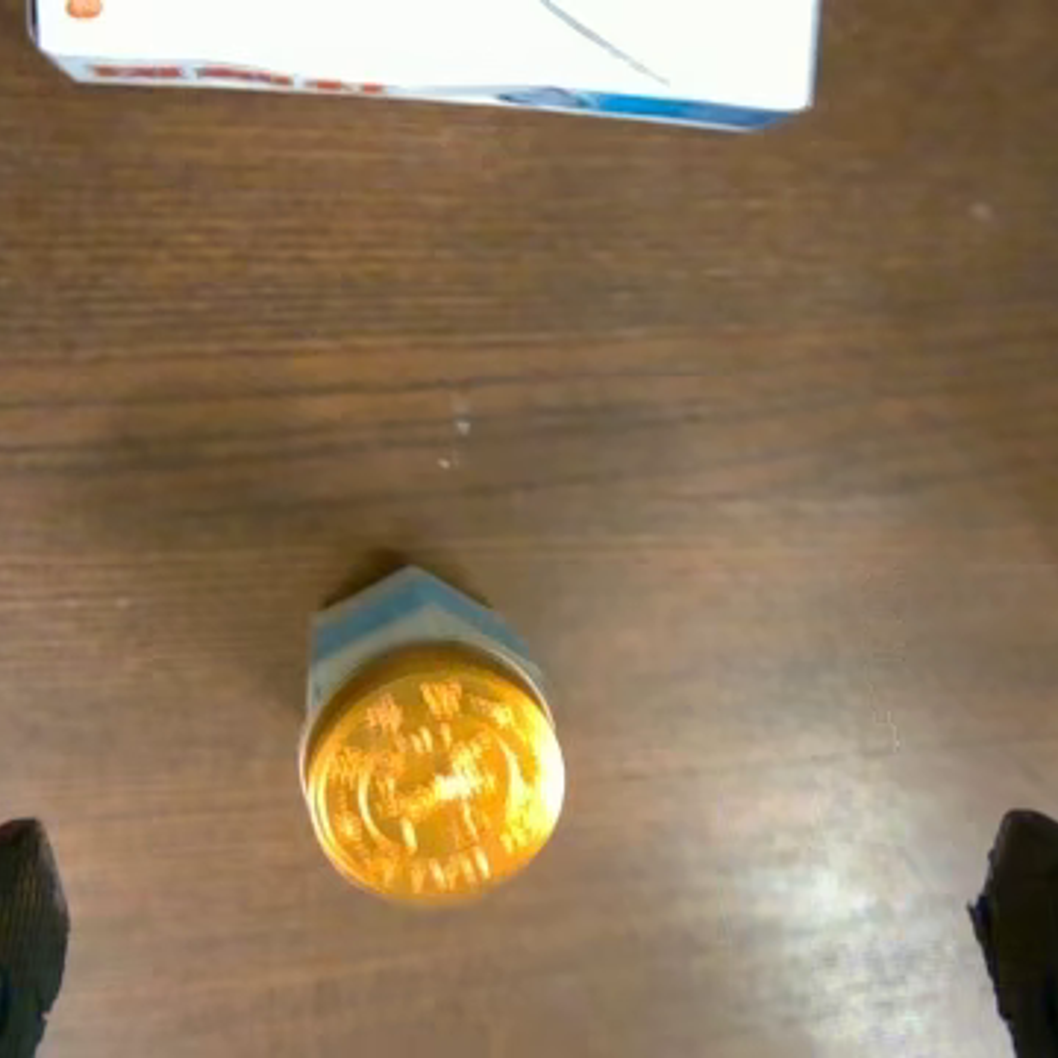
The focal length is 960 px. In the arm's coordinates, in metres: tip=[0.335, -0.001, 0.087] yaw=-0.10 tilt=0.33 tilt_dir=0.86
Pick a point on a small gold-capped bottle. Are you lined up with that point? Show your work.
Small gold-capped bottle: at (433, 780)
Going straight down, the gripper lands at: (463, 698)
Error right in the picture ≈ -0.005 m
Error up in the picture ≈ -0.013 m
Picture right, in the arm's axes = (cos(yaw), sin(yaw)) = (cos(-0.10), sin(-0.10)) = (0.995, -0.100)
Picture up, in the arm's axes = (-sin(yaw), cos(yaw)) = (0.100, 0.995)
Move = error right · picture right + error up · picture up = -0.005 · (0.995, -0.100) + (-0.013) · (0.100, 0.995) = (-0.006, -0.012) m
New position = tip + move = (0.335, -0.001) + (-0.006, -0.012) = (0.329, -0.013) m
Distance to move = √((-0.006)² + (-0.012)²) = 0.013 m
Lined up (within 0.02 m)? 0.013 < 0.02, so yes
